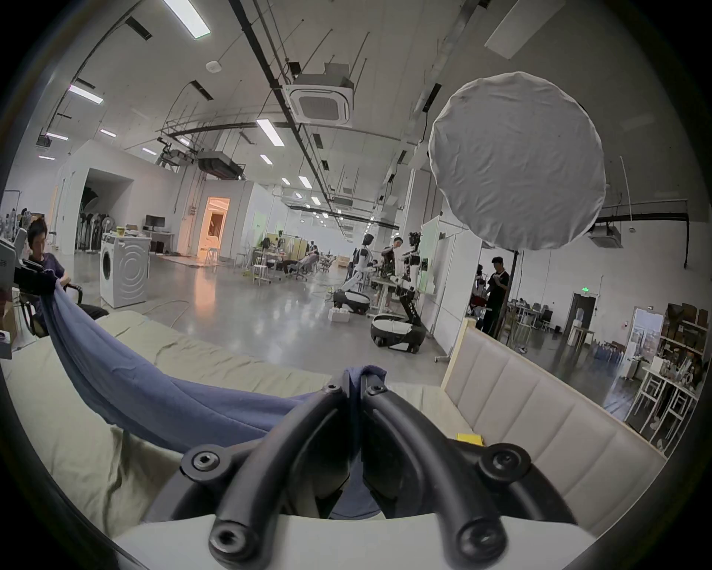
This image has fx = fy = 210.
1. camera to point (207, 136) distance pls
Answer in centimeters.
474.0cm.
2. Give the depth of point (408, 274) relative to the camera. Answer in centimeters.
258.9cm.
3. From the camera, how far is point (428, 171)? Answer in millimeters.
5631mm.
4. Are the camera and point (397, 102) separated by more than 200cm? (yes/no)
Yes.
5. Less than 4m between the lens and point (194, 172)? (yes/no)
No.
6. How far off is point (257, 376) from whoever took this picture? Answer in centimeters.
77.1cm.
